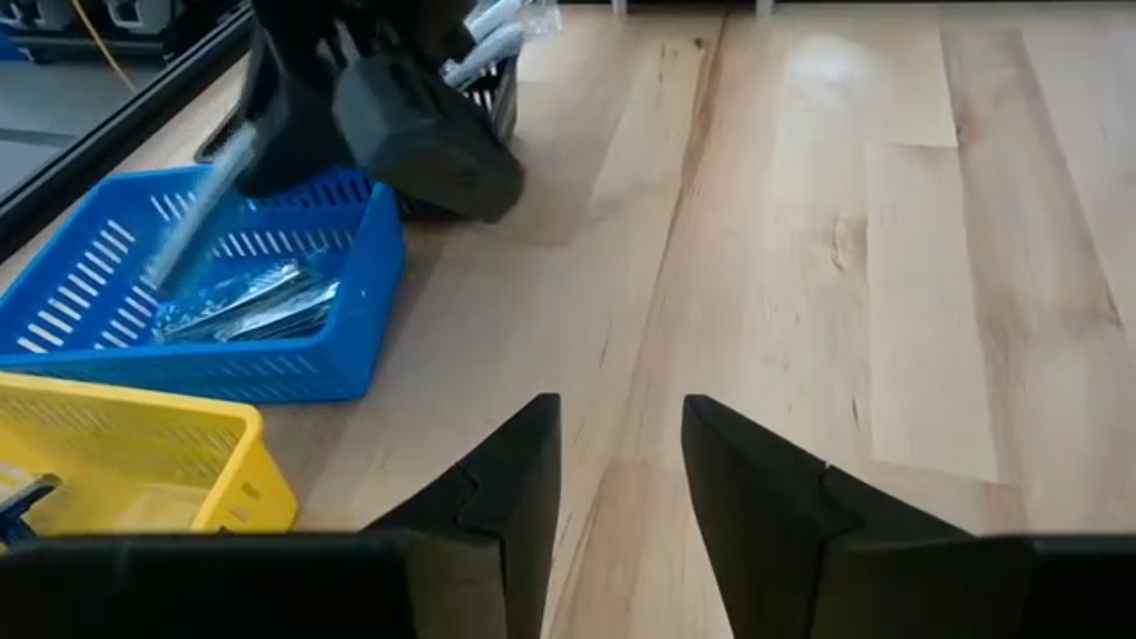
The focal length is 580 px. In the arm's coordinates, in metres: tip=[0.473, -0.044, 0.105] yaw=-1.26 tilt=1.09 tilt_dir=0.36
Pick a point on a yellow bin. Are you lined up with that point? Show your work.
Yellow bin: at (160, 460)
Where the gripper would land if it went straight down: (635, 601)
Offset right in the picture ≈ -0.181 m
Offset up in the picture ≈ 0.051 m
Picture right, in the arm's axes = (cos(yaw), sin(yaw)) = (cos(-1.26), sin(-1.26)) = (0.306, -0.952)
Picture up, in the arm's axes = (-sin(yaw), cos(yaw)) = (0.952, 0.306)
Move = offset right × picture right + offset up × picture up = -0.181 × (0.306, -0.952) + 0.051 × (0.952, 0.306) = (-0.007, 0.188) m
Target = tip + move = (0.473, -0.044) + (-0.007, 0.188) = (0.466, 0.144) m
Distance to move = √((-0.007)² + 0.188²) = 0.188 m
Lined up (within 0.02 m)? 0.188 ≥ 0.02, so no
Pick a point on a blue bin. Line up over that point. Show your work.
Blue bin: at (80, 302)
Where the gripper would land if it went straight down: (635, 601)
Offset right in the picture ≈ -0.244 m
Offset up in the picture ≈ 0.123 m
Picture right, in the arm's axes = (cos(yaw), sin(yaw)) = (cos(-1.26), sin(-1.26)) = (0.306, -0.952)
Picture up, in the arm's axes = (-sin(yaw), cos(yaw)) = (0.952, 0.306)
Move = offset right × picture right + offset up × picture up = -0.244 × (0.306, -0.952) + 0.123 × (0.952, 0.306) = (0.042, 0.270) m
Target = tip + move = (0.473, -0.044) + (0.042, 0.270) = (0.515, 0.226) m
Distance to move = √(0.042² + 0.270²) = 0.273 m
Lined up to begin with (within 0.02 m)? 0.273 ≥ 0.02, so no
